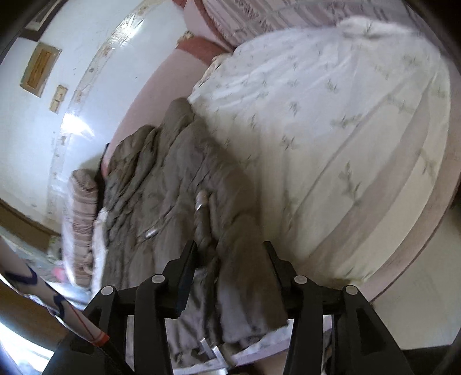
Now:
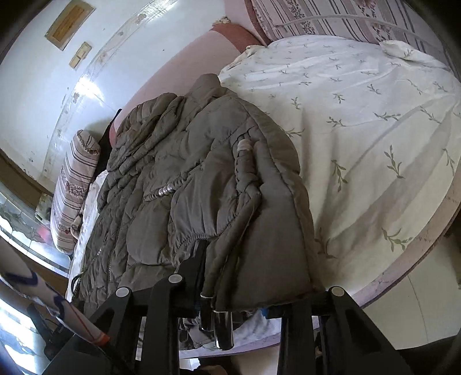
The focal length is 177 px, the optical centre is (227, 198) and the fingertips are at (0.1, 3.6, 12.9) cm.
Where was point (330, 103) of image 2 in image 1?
[285, 118]
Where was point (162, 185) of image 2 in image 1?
[147, 227]
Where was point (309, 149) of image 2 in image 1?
[263, 182]
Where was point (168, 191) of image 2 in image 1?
[153, 234]
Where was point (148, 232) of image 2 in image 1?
[141, 276]
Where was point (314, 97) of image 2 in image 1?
[270, 112]
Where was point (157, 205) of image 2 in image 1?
[145, 248]
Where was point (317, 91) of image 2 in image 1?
[273, 104]
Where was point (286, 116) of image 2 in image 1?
[243, 142]
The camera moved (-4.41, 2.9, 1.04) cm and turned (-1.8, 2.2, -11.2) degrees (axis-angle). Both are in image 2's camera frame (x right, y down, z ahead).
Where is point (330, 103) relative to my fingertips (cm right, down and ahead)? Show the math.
In image 1: (285, 118)
Lens distortion: too large to triangulate
Depth ~ 14.8 cm
Right of the camera ~ 11.2 cm
Down from the camera ~ -10.3 cm
Offset = (right, down, depth) - fingertips = (11.2, -10.3, 14.8) - (0.1, 3.6, 12.9) = (11.1, -13.9, 1.9) cm
Is that point where the fingertips would close? no
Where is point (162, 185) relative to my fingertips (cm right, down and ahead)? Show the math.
In image 1: (147, 227)
Lens distortion: too large to triangulate
Depth ~ 22.1 cm
Right of the camera ~ -8.6 cm
Down from the camera ~ -1.7 cm
Offset = (right, down, depth) - fingertips = (-8.6, -1.7, 22.1) - (0.1, 3.6, 12.9) = (-8.7, -5.3, 9.2) cm
Is that point where the fingertips would close? no
